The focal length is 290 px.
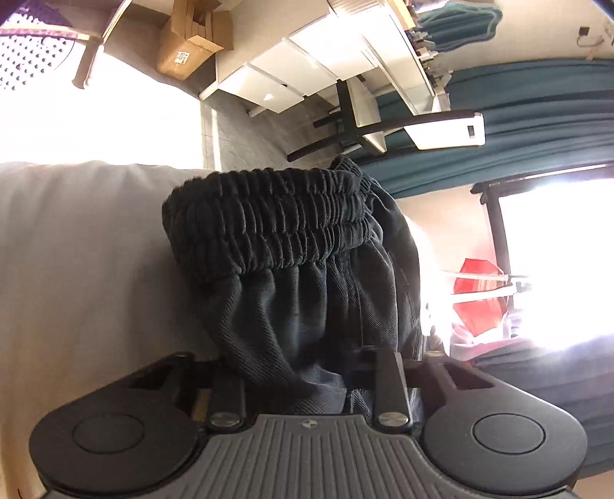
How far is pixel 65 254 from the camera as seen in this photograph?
0.12m

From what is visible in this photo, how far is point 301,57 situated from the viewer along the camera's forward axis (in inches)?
31.53

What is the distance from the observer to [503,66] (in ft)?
3.97

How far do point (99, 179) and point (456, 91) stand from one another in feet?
6.68

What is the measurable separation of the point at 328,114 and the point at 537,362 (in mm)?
2207

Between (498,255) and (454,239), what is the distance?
0.33 meters

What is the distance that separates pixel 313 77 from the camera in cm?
94.2

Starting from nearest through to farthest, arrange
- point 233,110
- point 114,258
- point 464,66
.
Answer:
point 114,258 → point 233,110 → point 464,66

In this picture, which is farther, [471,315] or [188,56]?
[471,315]

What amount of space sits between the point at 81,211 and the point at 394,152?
1545mm

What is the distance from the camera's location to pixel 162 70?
807 mm

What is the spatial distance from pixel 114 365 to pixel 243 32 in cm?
115.0

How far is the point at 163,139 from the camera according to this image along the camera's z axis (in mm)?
836

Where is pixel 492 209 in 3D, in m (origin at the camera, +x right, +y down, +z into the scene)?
(1.204, -0.388, 1.583)

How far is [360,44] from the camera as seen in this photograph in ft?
2.47

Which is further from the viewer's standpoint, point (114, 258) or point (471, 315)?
point (471, 315)

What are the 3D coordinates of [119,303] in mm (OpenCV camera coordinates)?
(-107, 20, 134)

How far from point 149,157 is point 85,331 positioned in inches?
34.74

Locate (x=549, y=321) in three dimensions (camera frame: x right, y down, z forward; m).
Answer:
(1.628, 0.365, 1.416)

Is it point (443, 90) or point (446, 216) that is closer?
point (443, 90)

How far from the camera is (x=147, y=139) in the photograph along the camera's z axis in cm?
78.2

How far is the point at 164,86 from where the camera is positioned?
0.84 meters

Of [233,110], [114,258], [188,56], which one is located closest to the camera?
[114,258]
